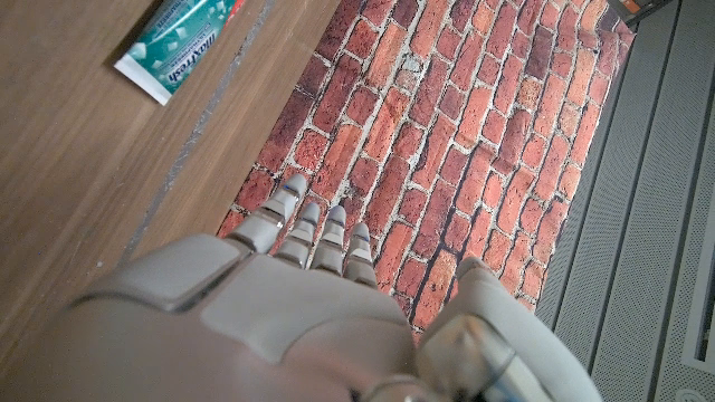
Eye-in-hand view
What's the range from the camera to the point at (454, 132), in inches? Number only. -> 25.6
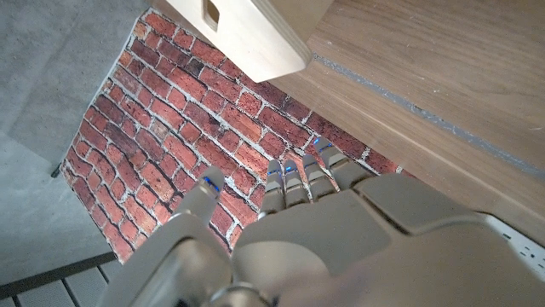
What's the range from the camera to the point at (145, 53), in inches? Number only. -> 32.5
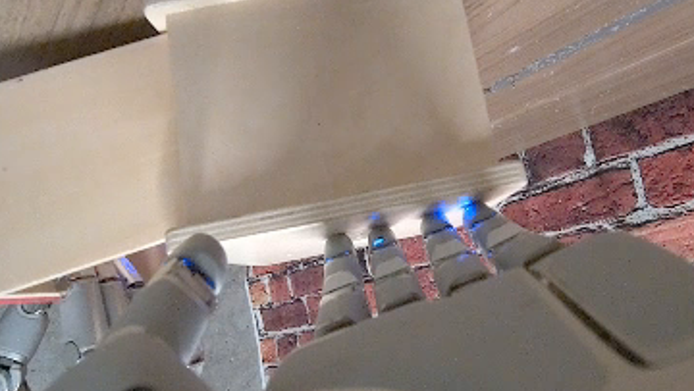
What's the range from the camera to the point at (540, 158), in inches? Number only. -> 23.5
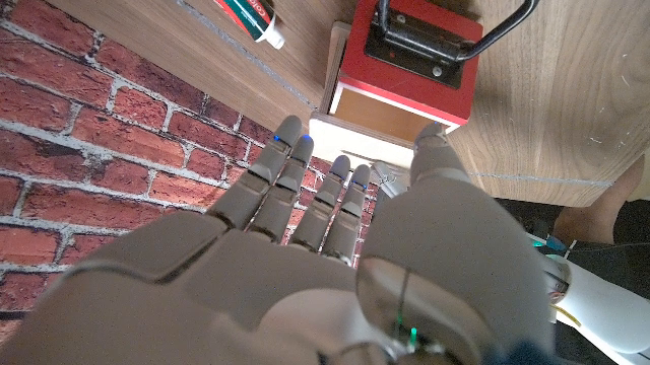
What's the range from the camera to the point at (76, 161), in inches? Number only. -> 16.3
